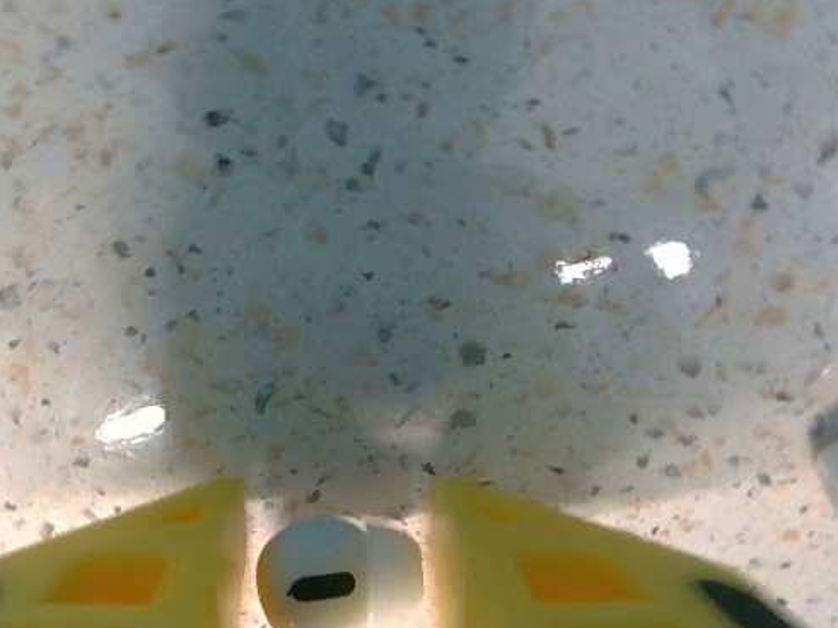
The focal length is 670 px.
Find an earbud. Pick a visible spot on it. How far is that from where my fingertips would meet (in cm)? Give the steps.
Where the fingertips would meet: at (338, 512), depth ≈ 9.3 cm
Earbud: at (331, 572), depth ≈ 8.6 cm
Forward = object depth - fingertip depth = 8.6 - 9.3 = -0.7 cm
Right of the fingertips ≈ -0.1 cm
Down from the fingertips ≈ 0.5 cm
Distance = √(forward² + right² + down²) = √((-0.7)² + (-0.1)² + 0.5²) = 0.9 cm
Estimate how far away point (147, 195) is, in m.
0.082
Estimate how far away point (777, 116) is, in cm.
7.3
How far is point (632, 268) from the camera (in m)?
0.081
